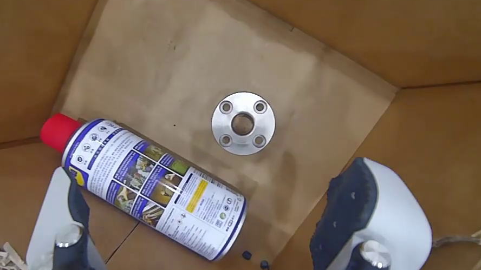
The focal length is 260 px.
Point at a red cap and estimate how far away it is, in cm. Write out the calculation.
Pixel: (58, 129)
Endpoints: (48, 145), (68, 116)
Size in the image = sqrt((68 - 48)^2 + (145 - 116)^2) = 35 px
True size ≈ 3.1 cm
Depth = focal length * true size / size in the image = 260 * 3.1 / 35 = 23.0 cm
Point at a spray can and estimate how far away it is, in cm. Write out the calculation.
Pixel: (131, 172)
Endpoints: (45, 123), (238, 233)
Size in the image = sqrt((238 - 45)^2 + (233 - 123)^2) = 222 px
True size ≈ 19.2 cm
Depth = focal length * true size / size in the image = 260 * 19.2 / 222 = 22.5 cm
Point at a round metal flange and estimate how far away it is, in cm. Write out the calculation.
Pixel: (244, 118)
Endpoints: (211, 123), (274, 123)
Size in the image = 274 - 211 = 63 px
True size ≈ 5.6 cm
Depth = focal length * true size / size in the image = 260 * 5.6 / 63 = 23.1 cm
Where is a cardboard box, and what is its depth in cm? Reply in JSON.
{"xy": [383, 45], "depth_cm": 17.5}
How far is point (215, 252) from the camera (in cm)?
21.3
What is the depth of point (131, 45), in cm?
25.3
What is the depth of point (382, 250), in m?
0.066
